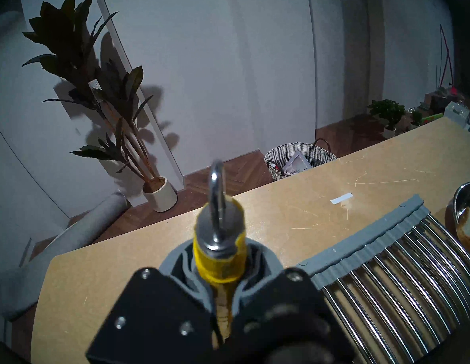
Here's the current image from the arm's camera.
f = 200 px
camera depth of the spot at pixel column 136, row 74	104 cm
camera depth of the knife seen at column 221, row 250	7 cm
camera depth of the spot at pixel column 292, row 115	160 cm
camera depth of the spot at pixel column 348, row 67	165 cm
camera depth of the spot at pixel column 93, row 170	155 cm
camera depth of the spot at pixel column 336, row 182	38 cm
